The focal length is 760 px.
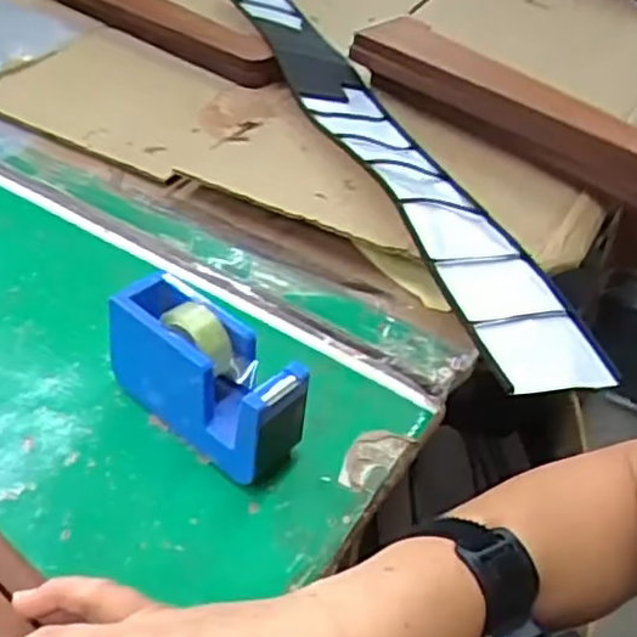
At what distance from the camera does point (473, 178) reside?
0.710 m

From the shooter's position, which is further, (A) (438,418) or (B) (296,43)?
(B) (296,43)

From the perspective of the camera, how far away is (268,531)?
1.443 ft

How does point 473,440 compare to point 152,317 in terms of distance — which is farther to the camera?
point 473,440

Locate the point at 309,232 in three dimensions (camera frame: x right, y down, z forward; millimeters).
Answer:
(-8, -71, 627)

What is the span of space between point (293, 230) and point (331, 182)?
7.0 cm

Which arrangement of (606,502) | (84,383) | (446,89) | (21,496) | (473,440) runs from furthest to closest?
(473,440) → (446,89) → (84,383) → (21,496) → (606,502)

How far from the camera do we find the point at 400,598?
0.314 m

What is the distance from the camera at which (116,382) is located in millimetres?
504

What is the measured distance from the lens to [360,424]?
0.506 m

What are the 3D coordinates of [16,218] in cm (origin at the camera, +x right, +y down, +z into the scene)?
(-25.1, -8.3, 63.0)

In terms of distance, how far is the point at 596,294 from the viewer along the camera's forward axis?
4.578 feet

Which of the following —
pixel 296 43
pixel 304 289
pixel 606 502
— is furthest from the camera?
pixel 296 43

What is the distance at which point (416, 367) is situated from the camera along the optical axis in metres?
0.545

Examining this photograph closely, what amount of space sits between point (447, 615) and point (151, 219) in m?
0.434

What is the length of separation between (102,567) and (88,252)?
0.286 metres

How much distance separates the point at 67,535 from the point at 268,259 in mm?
275

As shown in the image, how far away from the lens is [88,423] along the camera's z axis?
482mm

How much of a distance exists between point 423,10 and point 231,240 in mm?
570

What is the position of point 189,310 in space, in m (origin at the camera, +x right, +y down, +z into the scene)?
(-0.078, -0.005, 0.453)

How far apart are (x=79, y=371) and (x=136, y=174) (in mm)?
230

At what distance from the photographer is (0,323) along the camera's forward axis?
541 millimetres

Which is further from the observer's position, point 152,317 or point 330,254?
point 330,254
